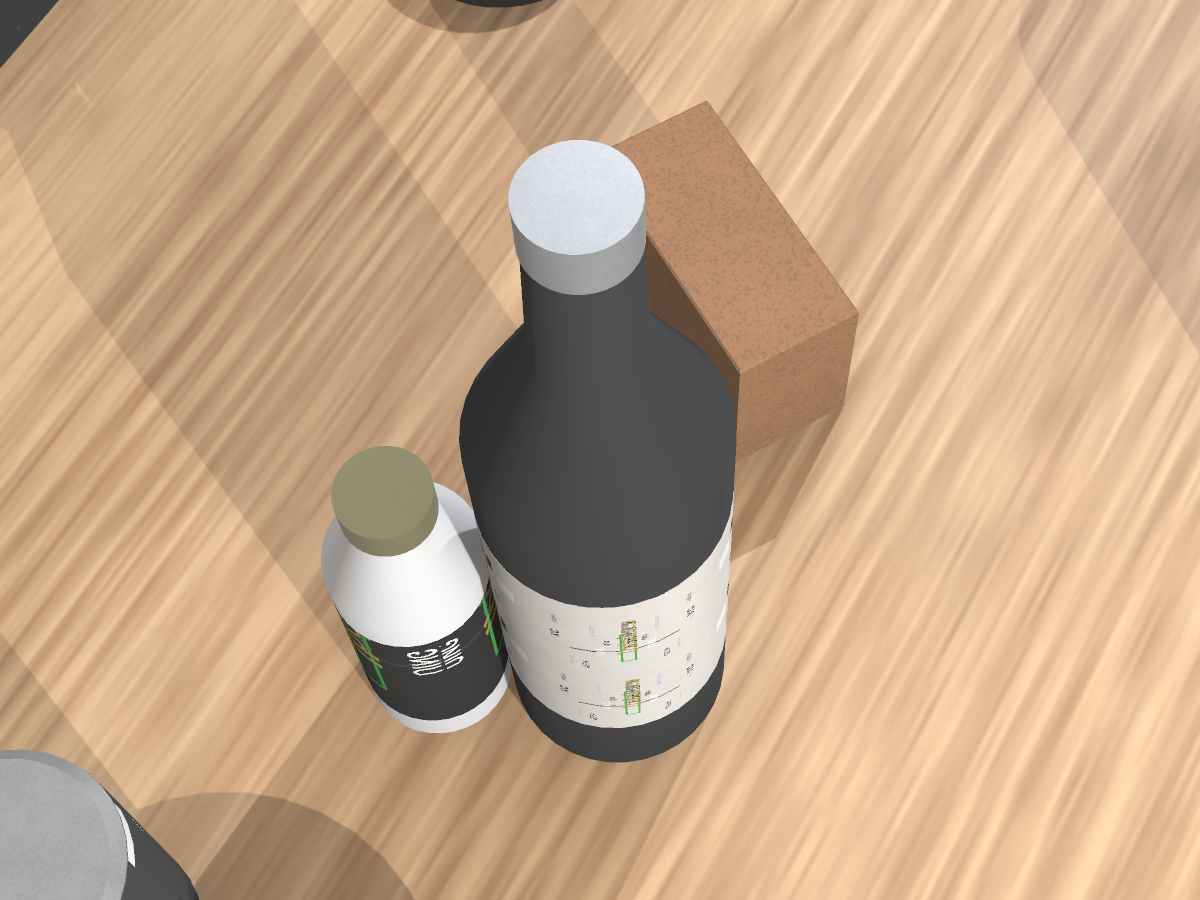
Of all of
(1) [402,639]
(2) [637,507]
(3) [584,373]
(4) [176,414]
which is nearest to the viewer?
(3) [584,373]

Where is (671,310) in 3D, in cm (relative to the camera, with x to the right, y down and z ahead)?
(2.6, -5.1, 70.3)

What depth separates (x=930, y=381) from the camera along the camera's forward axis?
0.736 metres

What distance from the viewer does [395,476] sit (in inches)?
22.08

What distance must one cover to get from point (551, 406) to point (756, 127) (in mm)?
345

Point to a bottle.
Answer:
(601, 474)

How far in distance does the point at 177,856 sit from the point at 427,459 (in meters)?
0.172

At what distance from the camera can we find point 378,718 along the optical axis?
0.685 m

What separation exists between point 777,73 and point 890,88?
47 millimetres

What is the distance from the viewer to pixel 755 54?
2.646ft

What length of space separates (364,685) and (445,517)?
134 mm

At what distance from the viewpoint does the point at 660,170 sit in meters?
0.696

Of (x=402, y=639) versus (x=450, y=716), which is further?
(x=450, y=716)

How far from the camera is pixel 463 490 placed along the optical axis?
72.3 centimetres

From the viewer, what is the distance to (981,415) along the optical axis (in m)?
0.729

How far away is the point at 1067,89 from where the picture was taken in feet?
2.600

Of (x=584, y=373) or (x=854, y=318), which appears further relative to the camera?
(x=854, y=318)

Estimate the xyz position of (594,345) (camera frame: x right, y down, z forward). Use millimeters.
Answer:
(-1, -25, 451)
